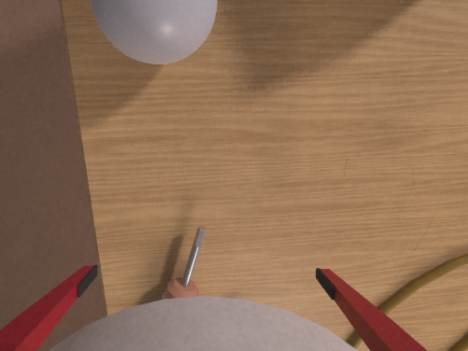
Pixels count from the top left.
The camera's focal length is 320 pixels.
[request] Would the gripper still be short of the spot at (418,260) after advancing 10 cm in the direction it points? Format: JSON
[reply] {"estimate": false}
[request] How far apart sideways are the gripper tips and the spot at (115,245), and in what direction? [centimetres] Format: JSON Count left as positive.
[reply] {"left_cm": 5.1}
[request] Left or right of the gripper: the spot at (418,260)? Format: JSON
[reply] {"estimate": "right"}
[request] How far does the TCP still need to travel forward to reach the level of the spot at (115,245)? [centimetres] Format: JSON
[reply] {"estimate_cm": 1.9}
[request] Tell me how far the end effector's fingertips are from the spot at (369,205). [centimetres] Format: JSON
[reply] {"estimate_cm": 10.3}
